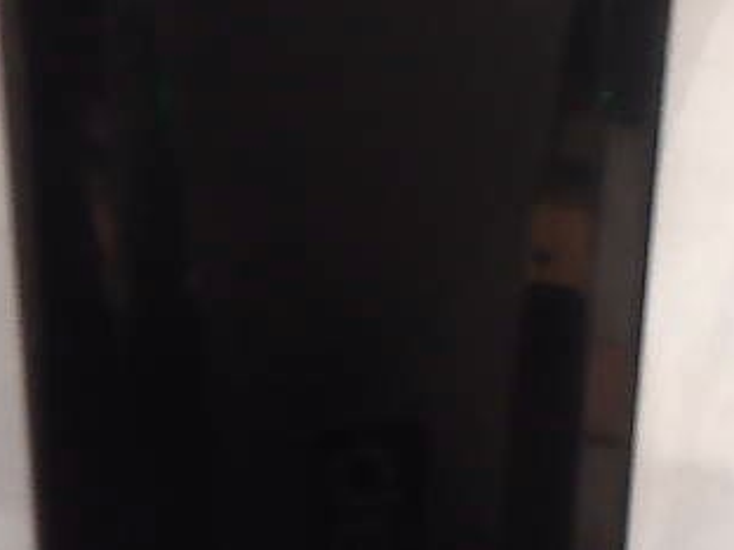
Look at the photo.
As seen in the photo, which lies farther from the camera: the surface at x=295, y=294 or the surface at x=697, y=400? surface at x=697, y=400
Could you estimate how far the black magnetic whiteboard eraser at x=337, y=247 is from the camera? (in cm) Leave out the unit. 8.5
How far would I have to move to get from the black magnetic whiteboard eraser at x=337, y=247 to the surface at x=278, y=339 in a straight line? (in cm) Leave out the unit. 0.9
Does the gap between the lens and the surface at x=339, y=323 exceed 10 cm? No.
